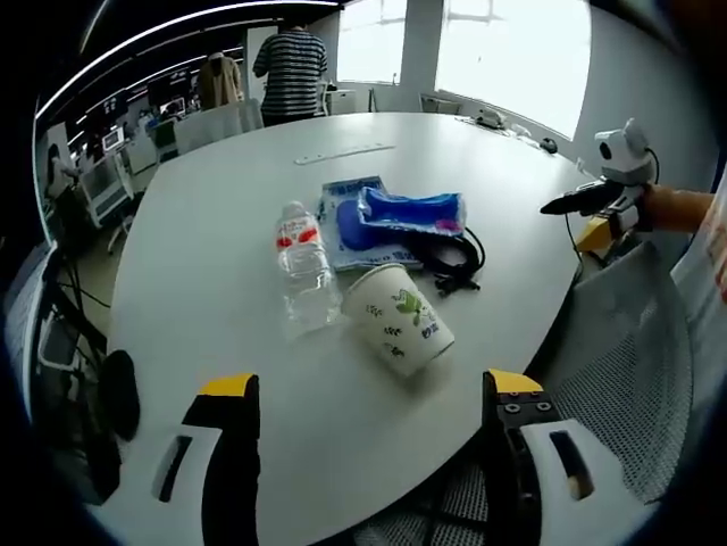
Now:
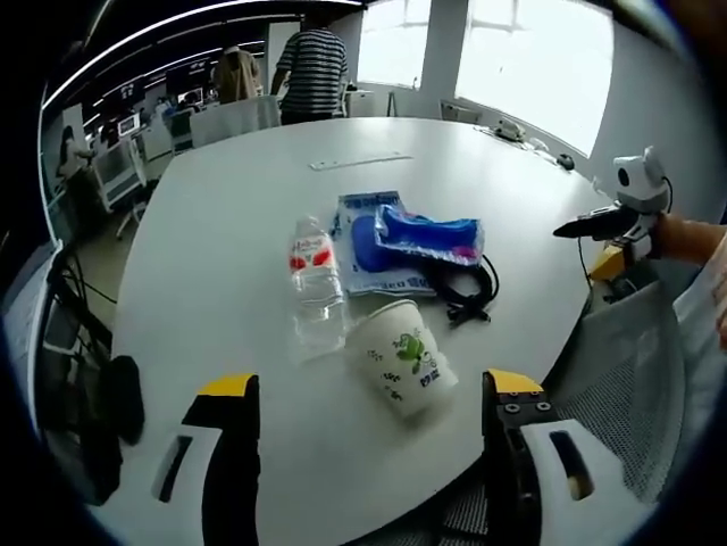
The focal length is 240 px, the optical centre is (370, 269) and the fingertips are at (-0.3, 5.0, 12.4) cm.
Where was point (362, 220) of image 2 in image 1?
[346, 204]
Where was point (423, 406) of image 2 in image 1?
[423, 365]
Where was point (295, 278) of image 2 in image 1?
[283, 256]
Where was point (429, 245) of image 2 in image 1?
[412, 220]
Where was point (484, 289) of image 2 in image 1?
[470, 259]
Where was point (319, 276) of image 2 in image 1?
[305, 251]
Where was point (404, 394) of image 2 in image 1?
[406, 349]
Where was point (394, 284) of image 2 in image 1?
[380, 259]
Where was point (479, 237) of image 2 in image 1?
[461, 210]
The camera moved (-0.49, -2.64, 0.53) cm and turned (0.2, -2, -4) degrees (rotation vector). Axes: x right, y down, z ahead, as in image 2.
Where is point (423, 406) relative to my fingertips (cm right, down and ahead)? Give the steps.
In image 1: (423, 365)
Lens distortion: too large to triangulate
Estimated depth ≈ 15.0 cm
Right of the camera ≈ 3.8 cm
Down from the camera ≈ 9.9 cm
From the fingertips = (right, down, depth) - fingertips = (3.8, 9.9, 15.0) - (-0.3, 5.0, 12.4) = (4.1, 4.9, 2.6) cm
Between the fingers? no
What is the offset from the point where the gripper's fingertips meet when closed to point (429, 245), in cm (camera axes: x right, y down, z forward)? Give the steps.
In image 1: (412, 220)
Lens distortion: small
With the camera's turn undone = (412, 220) rotated by (-0.2, 2, 4) degrees = (424, 224)
Disparity in y = 224 - 245 = -21 px
Pixels from centre = 224 - 269 = -45 px
Depth = (focal length * move down - pixels from centre * move ahead) / disparity = (240 * (-2.64) - (-45) * 0.53) / (-21) = (-633.6 - (-23.85)) / (-21) = -609.75 / (-21) = 29.0 cm
Right of the camera ≈ 7.4 cm
Down from the camera ≈ -3.0 cm
From the fingertips = (right, down, depth) - fingertips = (7.4, -3.0, 29.0) - (-0.3, 5.0, 12.4) = (7.7, -8.0, 16.6) cm
Between the fingers? no
